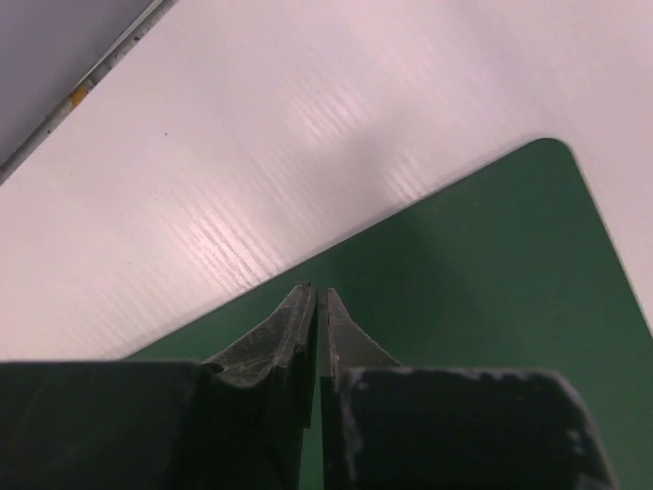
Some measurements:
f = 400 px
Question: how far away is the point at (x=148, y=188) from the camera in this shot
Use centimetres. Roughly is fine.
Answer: 19

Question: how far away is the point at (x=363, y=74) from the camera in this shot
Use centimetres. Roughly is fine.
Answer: 18

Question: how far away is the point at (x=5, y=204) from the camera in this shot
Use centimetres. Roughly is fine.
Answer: 20

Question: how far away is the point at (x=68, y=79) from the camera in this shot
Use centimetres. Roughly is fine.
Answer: 19

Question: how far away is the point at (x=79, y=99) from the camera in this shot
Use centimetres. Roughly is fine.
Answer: 19

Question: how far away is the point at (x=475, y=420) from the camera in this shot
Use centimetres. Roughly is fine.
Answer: 3

